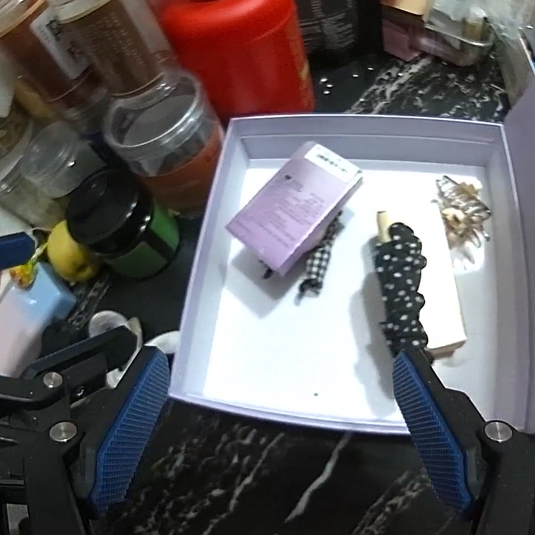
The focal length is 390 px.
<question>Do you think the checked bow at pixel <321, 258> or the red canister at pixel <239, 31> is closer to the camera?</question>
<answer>Of the checked bow at pixel <321, 258> and the red canister at pixel <239, 31>, the shallower in depth is the red canister.</answer>
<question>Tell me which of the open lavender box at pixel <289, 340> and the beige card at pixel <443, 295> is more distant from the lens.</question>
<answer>Between the beige card at pixel <443, 295> and the open lavender box at pixel <289, 340>, the one that lies farther from the camera is the open lavender box.</answer>
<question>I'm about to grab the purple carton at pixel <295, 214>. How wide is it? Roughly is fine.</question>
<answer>The purple carton at pixel <295, 214> measures 53 millimetres across.</answer>
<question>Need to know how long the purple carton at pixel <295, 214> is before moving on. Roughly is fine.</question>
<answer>The actual length of the purple carton at pixel <295, 214> is close to 90 millimetres.</answer>
